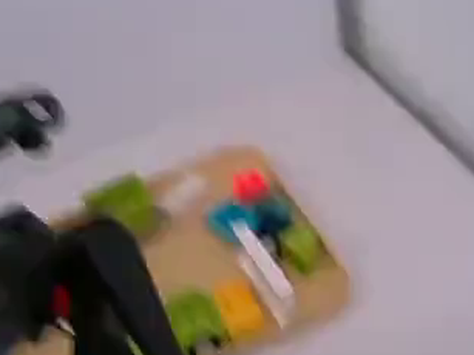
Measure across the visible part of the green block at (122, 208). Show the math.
True size: about 6.4 cm
Endpoints: (109, 182), (136, 234)
Size in the image = sqrt((136 - 109)^2 + (234 - 182)^2) = 59 px
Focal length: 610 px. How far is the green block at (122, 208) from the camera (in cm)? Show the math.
Depth = focal length * true size / size in the image = 610 * 6.4 / 59 = 66.2 cm
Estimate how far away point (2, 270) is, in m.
0.18
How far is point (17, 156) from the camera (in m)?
0.78
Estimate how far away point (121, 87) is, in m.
0.76
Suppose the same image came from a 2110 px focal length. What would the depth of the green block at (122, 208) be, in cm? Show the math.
Depth = focal length * true size / size in the image = 2110 * 6.4 / 59 = 228.9 cm
